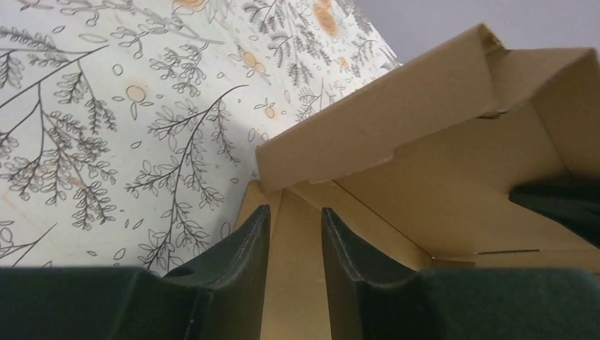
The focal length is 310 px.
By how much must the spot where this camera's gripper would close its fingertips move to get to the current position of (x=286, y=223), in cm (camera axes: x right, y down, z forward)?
(-0.7, 1.3, 4.1)

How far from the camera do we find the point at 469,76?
103 millimetres

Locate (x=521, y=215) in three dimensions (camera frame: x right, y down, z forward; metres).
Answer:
(0.152, 0.029, 0.209)

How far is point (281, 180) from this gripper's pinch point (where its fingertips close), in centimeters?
2.9

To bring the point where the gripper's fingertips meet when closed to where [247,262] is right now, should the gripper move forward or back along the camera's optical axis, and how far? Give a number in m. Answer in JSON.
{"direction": "back", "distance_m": 0.065}

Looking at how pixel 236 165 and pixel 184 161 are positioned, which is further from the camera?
pixel 236 165

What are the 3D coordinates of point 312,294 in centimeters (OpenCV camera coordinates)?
(0.7, 7.4, 18.7)

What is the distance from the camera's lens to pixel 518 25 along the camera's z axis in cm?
48.3

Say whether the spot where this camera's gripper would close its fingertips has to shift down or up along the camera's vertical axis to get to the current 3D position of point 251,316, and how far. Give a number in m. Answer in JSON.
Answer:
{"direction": "down", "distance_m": 0.025}

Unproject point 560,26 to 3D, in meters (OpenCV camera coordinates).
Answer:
(0.408, -0.231, 0.476)

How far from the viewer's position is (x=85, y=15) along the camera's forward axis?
0.146 metres

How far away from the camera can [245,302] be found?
0.272 ft

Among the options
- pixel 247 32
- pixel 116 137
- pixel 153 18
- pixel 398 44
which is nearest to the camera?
pixel 116 137

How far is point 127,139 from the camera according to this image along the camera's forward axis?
140 mm

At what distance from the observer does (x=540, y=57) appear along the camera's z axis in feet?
0.321

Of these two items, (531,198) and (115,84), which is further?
(531,198)

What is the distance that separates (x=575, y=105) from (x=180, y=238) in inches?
6.89

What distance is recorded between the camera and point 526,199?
7.08 inches

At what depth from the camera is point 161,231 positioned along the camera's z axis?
13.7cm

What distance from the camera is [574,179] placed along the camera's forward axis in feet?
0.541

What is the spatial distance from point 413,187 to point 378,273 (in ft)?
0.506

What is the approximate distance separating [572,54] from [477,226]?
0.566ft

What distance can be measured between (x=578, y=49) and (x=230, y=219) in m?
0.157

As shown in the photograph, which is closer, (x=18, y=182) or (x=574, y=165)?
(x=18, y=182)

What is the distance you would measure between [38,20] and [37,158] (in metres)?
0.064

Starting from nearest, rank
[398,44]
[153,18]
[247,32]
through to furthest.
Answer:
[153,18] → [247,32] → [398,44]

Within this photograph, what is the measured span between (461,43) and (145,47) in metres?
0.154
